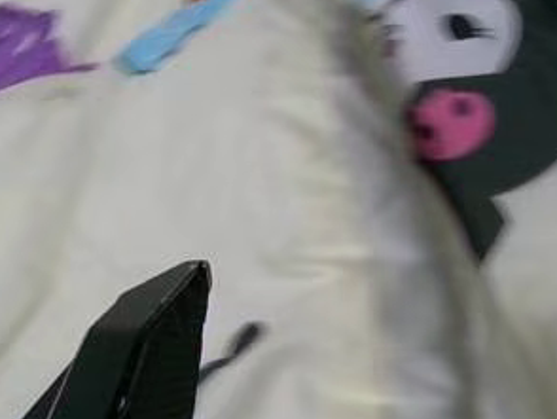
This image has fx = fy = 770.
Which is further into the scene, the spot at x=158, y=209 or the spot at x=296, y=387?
the spot at x=158, y=209
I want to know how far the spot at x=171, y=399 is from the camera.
94 mm
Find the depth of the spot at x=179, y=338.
98 mm
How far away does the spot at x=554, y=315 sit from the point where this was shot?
290 mm
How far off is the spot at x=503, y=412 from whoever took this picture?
254 mm
